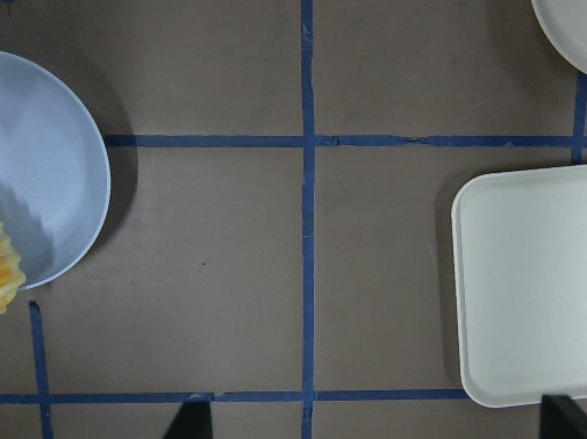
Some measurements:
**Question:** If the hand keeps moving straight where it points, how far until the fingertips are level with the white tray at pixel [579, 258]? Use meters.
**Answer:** 0.335 m.

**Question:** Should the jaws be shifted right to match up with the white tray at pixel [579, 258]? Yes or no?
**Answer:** Yes.

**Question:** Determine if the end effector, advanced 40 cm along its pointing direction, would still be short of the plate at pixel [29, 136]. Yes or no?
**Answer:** No.

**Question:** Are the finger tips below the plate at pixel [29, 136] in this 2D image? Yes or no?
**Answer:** Yes.

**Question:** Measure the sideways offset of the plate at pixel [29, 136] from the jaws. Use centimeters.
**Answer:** Left: 27.2 cm.

